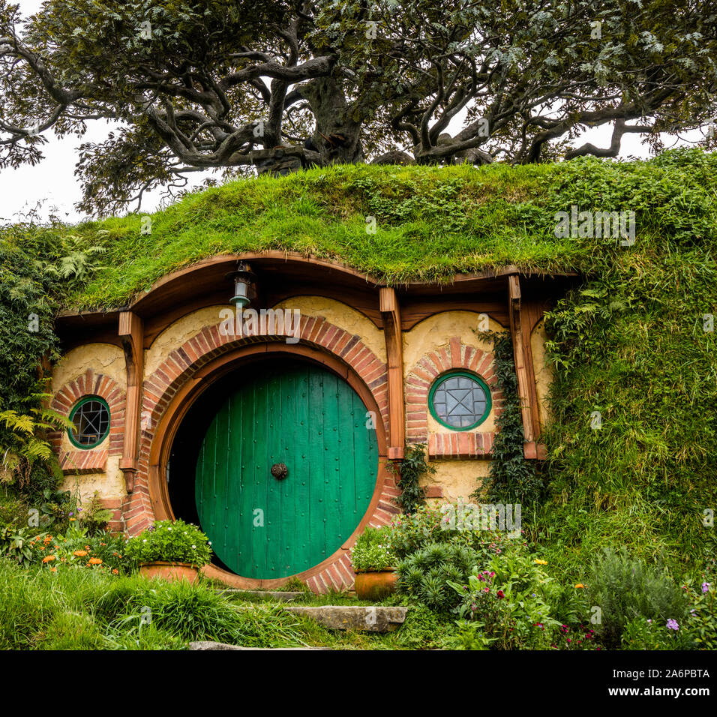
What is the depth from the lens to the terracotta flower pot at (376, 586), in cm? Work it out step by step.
Edges: (354, 583), (396, 583)
True size across the view ≈ 34.7 cm
Apparent size = 396 − 354 = 42 px
Focal length ≈ 720 px
Distance from the camera = focal length × true size / apparent size = 720 × 34.7 / 42 = 594.9 cm
